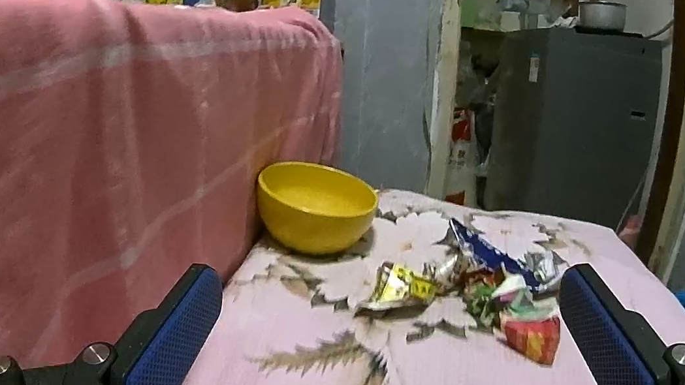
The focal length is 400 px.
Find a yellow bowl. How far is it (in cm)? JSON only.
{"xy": [309, 215], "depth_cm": 38.4}
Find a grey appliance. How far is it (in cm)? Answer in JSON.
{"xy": [577, 98], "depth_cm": 120.5}
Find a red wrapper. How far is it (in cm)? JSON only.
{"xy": [537, 339], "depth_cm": 26.8}
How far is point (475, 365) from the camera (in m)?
0.266
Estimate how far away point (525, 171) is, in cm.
133.7
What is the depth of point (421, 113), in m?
0.882
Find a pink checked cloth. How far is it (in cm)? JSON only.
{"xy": [55, 153], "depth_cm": 12.4}
